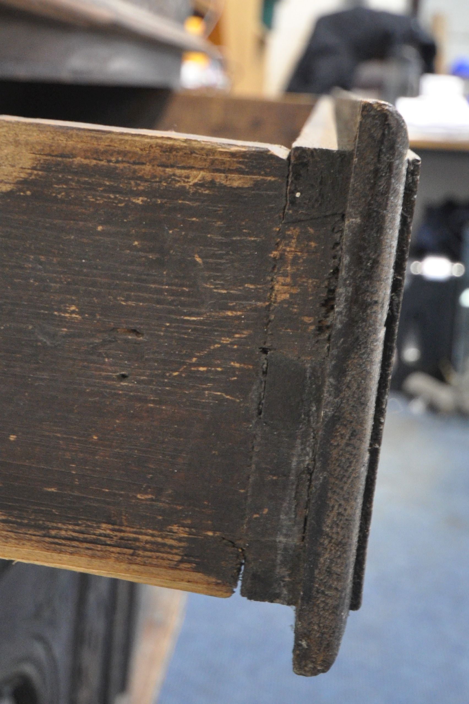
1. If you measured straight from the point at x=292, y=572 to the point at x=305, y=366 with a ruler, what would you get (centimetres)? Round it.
7
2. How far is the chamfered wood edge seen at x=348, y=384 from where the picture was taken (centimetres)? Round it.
32
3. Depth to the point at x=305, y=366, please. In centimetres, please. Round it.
33
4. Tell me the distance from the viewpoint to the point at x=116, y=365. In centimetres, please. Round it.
33
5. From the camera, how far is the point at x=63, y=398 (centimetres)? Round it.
34
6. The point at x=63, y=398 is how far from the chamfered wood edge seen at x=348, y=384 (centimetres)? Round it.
9
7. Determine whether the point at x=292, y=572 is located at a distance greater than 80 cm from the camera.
no
